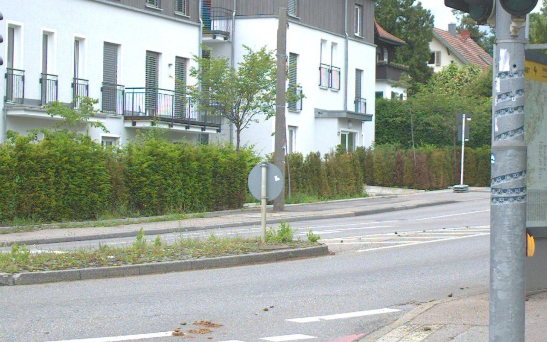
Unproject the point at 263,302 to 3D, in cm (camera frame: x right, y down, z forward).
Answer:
(-11, 138, 1548)

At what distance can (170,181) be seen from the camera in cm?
3691

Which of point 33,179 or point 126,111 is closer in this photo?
point 33,179

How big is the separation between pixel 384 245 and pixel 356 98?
41648mm

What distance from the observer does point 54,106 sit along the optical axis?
43336mm

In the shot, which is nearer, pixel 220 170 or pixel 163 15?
pixel 220 170

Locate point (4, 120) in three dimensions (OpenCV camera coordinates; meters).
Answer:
(-7.72, -1.46, 42.05)

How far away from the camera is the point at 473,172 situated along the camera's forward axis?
56485 millimetres

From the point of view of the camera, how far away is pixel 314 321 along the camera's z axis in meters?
13.8

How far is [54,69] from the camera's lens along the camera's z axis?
44444 mm

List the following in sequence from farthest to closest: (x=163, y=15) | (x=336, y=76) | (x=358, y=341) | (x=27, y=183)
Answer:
(x=336, y=76) → (x=163, y=15) → (x=27, y=183) → (x=358, y=341)

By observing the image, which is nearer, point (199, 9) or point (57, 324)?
point (57, 324)

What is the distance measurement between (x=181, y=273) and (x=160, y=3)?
109 ft

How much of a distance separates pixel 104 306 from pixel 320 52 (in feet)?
156

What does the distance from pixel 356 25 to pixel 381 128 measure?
218 inches

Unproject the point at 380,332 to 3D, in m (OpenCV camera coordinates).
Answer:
(0.96, 1.45, 13.11)

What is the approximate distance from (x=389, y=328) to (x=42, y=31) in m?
31.8

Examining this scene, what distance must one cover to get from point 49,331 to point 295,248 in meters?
9.33

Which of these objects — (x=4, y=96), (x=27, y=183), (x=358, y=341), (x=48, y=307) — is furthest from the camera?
(x=4, y=96)

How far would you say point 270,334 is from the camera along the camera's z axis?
41.7ft

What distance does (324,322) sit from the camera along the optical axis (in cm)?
1380

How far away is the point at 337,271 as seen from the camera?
1953 cm

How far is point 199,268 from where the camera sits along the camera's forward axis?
62.9 ft
